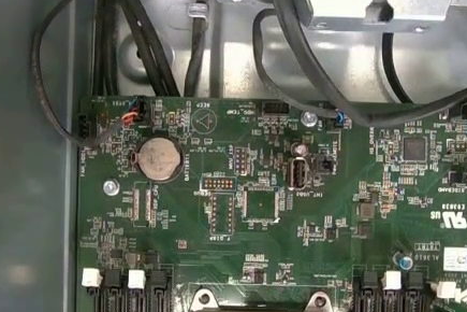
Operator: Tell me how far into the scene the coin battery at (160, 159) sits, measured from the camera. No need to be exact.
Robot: Depth: 20 cm.
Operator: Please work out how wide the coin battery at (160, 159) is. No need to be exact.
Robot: It's about 2 cm across.
